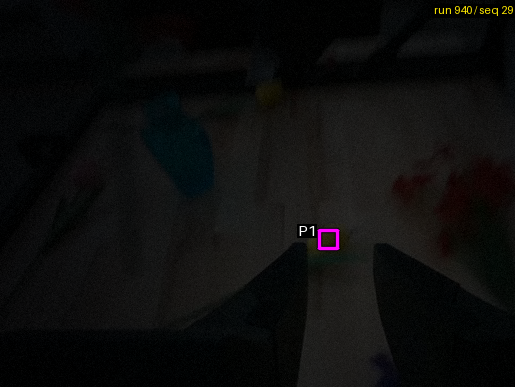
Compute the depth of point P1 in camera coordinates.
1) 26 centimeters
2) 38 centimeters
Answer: 2
